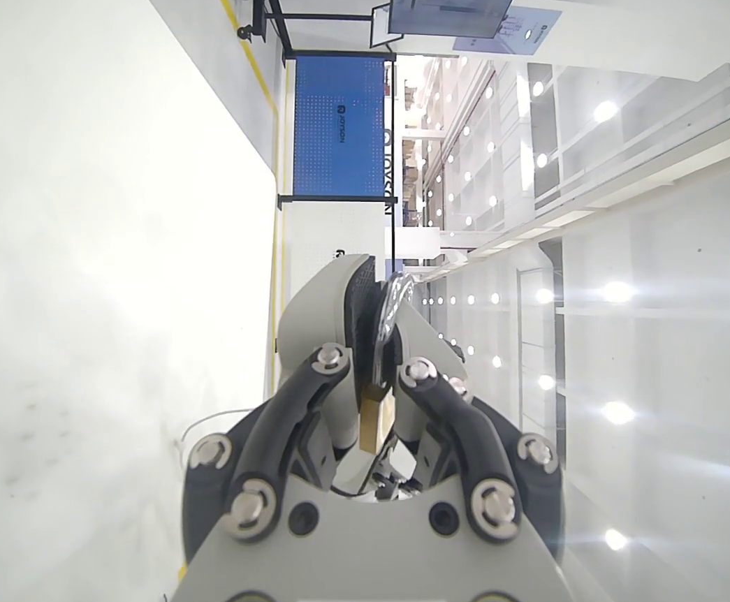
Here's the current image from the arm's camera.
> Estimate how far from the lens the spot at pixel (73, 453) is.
The spot at pixel (73, 453) lies at roughly 24.0 cm from the camera.
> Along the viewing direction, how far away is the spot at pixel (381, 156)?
The camera sees the spot at pixel (381, 156) at a depth of 333.0 cm.
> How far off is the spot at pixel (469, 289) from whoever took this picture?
By my estimate, the spot at pixel (469, 289) is 721.7 cm from the camera.
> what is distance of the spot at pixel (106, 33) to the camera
The depth of the spot at pixel (106, 33) is 23.5 cm.
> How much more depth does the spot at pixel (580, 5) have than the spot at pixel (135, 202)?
How much farther the spot at pixel (580, 5) is than the spot at pixel (135, 202) from the camera: 221.4 cm.
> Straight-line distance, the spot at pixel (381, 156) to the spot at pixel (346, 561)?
The Euclidean distance from the spot at pixel (381, 156) to the spot at pixel (346, 561) measures 360.7 cm.
